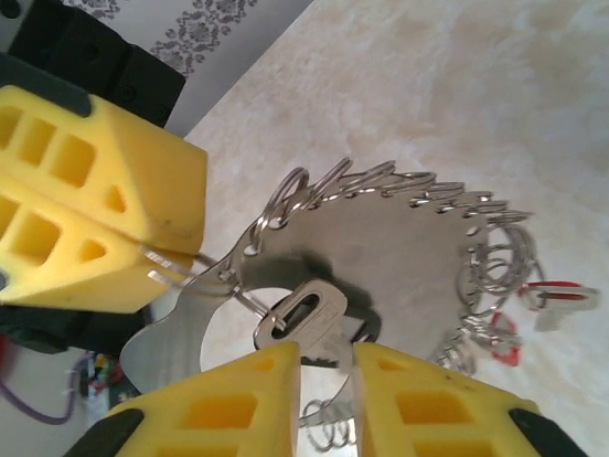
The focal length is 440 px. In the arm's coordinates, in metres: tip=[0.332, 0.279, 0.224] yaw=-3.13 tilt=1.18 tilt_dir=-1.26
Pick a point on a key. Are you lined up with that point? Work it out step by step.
Key: pixel (300, 312)
Going straight down, the gripper lands at: (552, 451)
Gap right in the picture: about -0.019 m
Gap up in the picture: about 0.020 m
Picture right, in the arm's axes = (cos(yaw), sin(yaw)) = (cos(-3.13), sin(-3.13)) = (-1.000, -0.012)
Picture up, in the arm's axes = (-sin(yaw), cos(yaw)) = (0.012, -1.000)
Move = gap right * picture right + gap up * picture up = -0.019 * (-1.000, -0.012) + 0.020 * (0.012, -1.000) = (0.019, -0.020) m
Target = tip + move = (0.332, 0.279) + (0.019, -0.020) = (0.351, 0.259) m
Length of the move = sqrt(0.019^2 + (-0.020)^2) = 0.028 m
Lined up (within 0.02 m)? 0.028 >= 0.02, so no
